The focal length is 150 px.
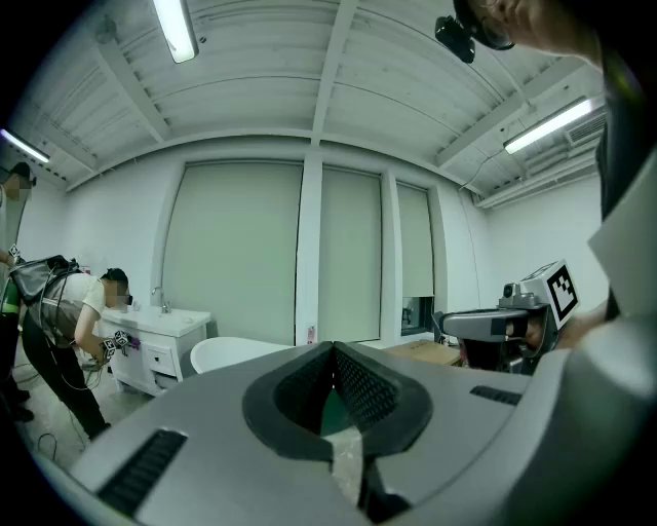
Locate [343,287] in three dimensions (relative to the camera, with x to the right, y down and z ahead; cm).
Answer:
(14.2, 25.7, 165.5)

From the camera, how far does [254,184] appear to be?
1568 millimetres

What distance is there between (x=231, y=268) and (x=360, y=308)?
1.442 m

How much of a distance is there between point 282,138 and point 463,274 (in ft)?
9.787

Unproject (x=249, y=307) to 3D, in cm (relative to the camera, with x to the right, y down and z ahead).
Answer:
(-81.2, 45.1, 144.2)

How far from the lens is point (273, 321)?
4.852 ft

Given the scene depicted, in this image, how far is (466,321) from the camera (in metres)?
0.134

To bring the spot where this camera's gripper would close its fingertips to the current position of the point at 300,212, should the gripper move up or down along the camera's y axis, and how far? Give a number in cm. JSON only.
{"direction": "up", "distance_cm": 56.2}

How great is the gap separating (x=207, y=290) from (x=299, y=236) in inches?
43.90

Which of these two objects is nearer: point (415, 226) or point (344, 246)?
point (344, 246)

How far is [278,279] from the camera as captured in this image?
1532mm

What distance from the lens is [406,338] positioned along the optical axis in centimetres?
174.3

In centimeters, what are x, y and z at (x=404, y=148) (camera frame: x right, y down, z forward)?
(94.6, -145.7, 159.3)

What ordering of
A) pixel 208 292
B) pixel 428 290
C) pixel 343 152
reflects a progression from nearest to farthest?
pixel 208 292
pixel 343 152
pixel 428 290

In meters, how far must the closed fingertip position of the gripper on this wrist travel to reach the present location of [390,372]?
0.049

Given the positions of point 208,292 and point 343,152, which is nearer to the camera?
point 208,292

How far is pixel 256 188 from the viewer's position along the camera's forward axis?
1569 millimetres

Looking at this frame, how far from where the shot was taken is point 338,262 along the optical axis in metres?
1.671

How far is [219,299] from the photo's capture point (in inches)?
54.28

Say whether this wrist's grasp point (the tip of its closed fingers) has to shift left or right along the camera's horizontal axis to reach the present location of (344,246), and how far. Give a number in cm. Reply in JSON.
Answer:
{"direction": "right", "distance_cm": 14.9}

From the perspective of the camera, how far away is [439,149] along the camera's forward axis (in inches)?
60.63

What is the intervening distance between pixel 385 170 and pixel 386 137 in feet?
1.356

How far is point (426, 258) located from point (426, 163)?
1298mm

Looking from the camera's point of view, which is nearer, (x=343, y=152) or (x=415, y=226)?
(x=343, y=152)

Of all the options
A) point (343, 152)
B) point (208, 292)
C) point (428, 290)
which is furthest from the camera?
point (428, 290)

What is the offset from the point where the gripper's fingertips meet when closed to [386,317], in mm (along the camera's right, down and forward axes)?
(623, 561, 1525)

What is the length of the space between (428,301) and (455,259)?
2.336 feet
